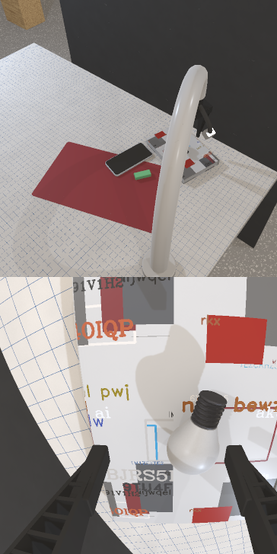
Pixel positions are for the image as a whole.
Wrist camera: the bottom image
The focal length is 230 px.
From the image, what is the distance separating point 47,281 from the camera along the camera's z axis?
0.443 feet

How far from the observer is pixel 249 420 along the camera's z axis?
14.3cm

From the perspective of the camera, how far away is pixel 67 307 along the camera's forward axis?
0.470 feet

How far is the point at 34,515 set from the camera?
400 mm

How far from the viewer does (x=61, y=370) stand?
0.167m

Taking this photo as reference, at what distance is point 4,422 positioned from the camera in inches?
15.57

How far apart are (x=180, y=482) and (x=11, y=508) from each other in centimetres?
33.9

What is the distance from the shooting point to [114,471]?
0.180m

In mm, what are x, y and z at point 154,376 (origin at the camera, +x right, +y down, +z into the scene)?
(10, -24, 137)

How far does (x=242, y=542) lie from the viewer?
258 mm

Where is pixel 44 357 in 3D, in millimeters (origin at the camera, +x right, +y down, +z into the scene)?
(-73, -43, 164)

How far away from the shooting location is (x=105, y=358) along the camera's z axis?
0.445ft

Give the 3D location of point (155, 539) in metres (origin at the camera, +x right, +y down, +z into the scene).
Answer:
(0.018, 0.158, 0.263)
